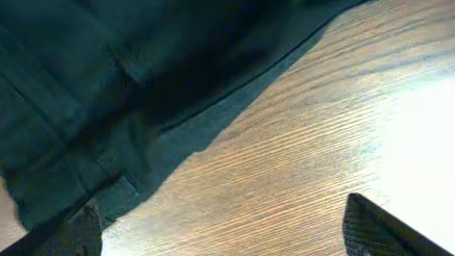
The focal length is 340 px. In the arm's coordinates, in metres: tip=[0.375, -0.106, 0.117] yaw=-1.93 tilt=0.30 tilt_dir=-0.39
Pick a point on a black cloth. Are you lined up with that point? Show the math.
Black cloth: pixel (100, 23)
Spot straight below the gripper: (221, 115)
Gap right in the picture ≈ -0.075 m
Gap up in the picture ≈ 0.057 m
Picture right, in the arm's axes = (cos(yaw), sin(yaw)) = (cos(-1.93), sin(-1.93)) = (-0.352, -0.936)
Picture up, in the arm's axes = (-sin(yaw), cos(yaw)) = (0.936, -0.352)
Move = gap right × picture right + gap up × picture up = -0.075 × (-0.352, -0.936) + 0.057 × (0.936, -0.352) = (0.080, 0.050) m
Target = tip + move = (0.375, -0.106) + (0.080, 0.050) = (0.455, -0.056) m
Length of the move = √(0.080² + 0.050²) = 0.094 m
Lined up (within 0.02 m)? 0.094 ≥ 0.02, so no
